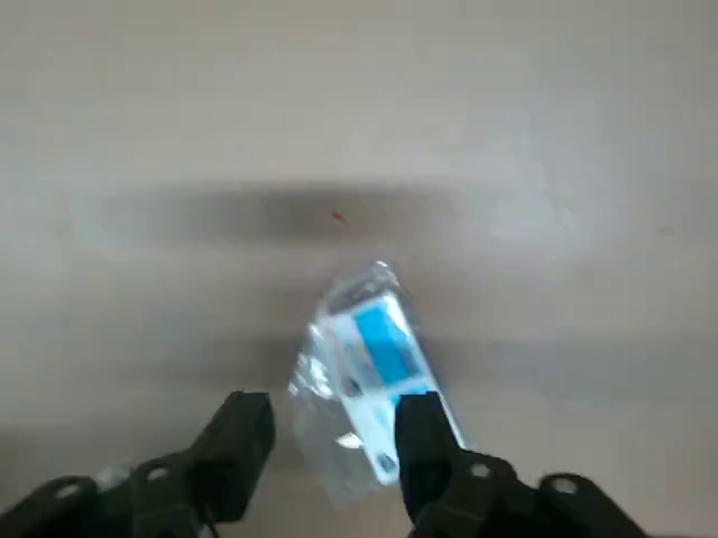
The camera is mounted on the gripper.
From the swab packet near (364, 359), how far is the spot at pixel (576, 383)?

12.0 cm

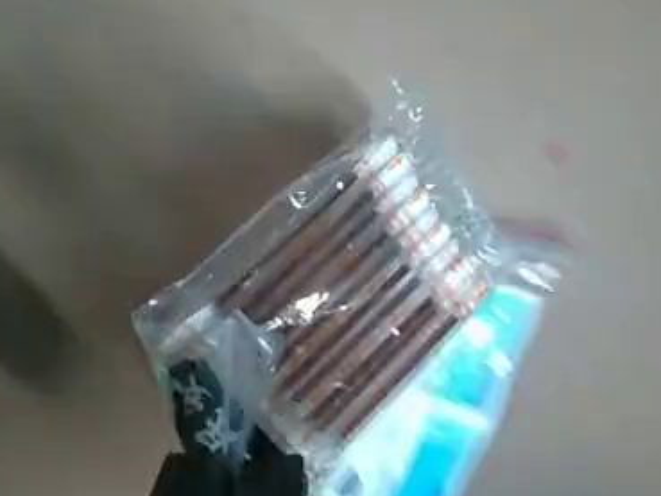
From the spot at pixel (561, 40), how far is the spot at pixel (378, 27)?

5.4 cm

